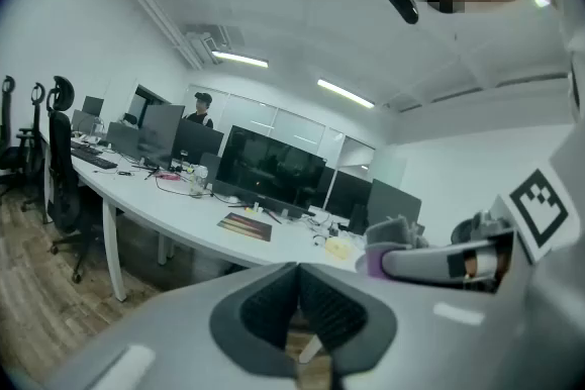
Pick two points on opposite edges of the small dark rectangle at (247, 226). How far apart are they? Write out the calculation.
True size ≈ 22.9 cm
Edge pixels: (224, 219), (270, 234)
Size in pixels = √((270 − 224)² + (234 − 219)²) = 48 px
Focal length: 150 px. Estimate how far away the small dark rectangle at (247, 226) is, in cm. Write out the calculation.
Depth = focal length × true size / size in pixels = 150 × 22.9 / 48 = 71.6 cm
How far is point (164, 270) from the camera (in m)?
0.935
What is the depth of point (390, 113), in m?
3.610
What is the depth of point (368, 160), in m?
3.779
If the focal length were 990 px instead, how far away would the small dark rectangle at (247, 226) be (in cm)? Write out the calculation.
Depth = focal length × true size / size in pixels = 990 × 22.9 / 48 = 472.3 cm
